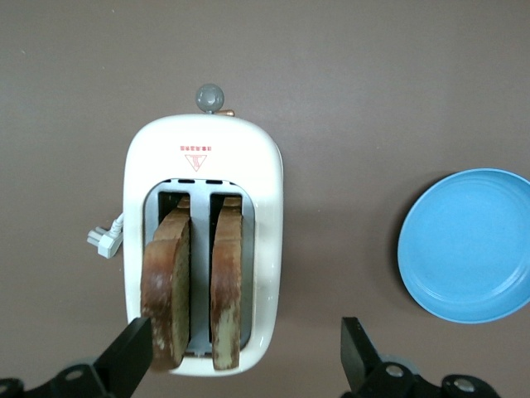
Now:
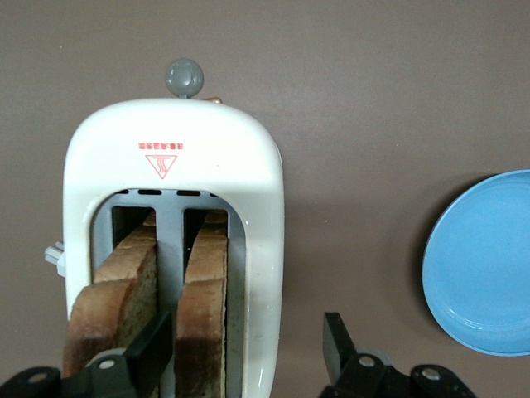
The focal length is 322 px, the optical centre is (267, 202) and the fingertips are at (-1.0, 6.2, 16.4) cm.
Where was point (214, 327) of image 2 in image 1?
[236, 265]
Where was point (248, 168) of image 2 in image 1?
[257, 165]
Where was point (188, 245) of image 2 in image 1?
[213, 220]
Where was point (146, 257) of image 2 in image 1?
[185, 227]
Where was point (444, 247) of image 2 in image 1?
[416, 233]
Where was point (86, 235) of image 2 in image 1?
[140, 211]
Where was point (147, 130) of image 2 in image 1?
[186, 137]
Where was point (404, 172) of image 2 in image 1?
[383, 171]
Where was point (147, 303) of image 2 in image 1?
[185, 260]
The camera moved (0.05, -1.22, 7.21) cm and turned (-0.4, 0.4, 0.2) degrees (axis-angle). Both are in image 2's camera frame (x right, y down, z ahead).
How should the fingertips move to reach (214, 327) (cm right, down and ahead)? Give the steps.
Same point in image 1: (236, 265)
Lens distortion: small
Without the rotation = (236, 265) rotated by (0.4, -0.4, -0.2) degrees = (234, 263)
Shift in y = 263 - 327 = -64 px
Pixels from centre = 263 - 202 = 61 px
Depth = (focal length * move down - pixels from centre * move ahead) / shift = (322 * (-1.22) - 61 * 7.21) / (-64) = (-392.84 - 439.81) / (-64) = -832.65 / (-64) = 13.0 cm
Right of the camera = (x - centre x) * depth / focal length = (214 - 267) * 13.0 / 322 = -2.1 cm
Down from the camera = (y - centre y) * depth / focal length = (327 - 202) * 13.0 / 322 = 5.0 cm
Offset = (right, down, depth) - fingertips = (-2.1, 5.0, 13.0) - (-1.0, 6.2, 16.4) = (-1.1, -1.2, -3.4) cm
Between the fingers? maybe
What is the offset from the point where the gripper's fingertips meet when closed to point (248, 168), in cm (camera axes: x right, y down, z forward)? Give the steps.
Same point in image 1: (257, 165)
Lens distortion: small
Without the rotation = (257, 165) rotated by (0.4, -0.4, -0.2) degrees = (255, 163)
Shift in x = 255 - 248 = 7 px, too small to triangulate
Estimated depth: about 17.8 cm
Right of the camera = (x - centre x) * depth / focal length = (248 - 267) * 17.8 / 322 = -1.1 cm
Down from the camera = (y - centre y) * depth / focal length = (168 - 202) * 17.8 / 322 = -1.9 cm
Offset = (right, down, depth) - fingertips = (-1.1, -1.9, 17.8) - (-1.0, 6.2, 16.4) = (-0.1, -8.1, 1.4) cm
Between the fingers? no
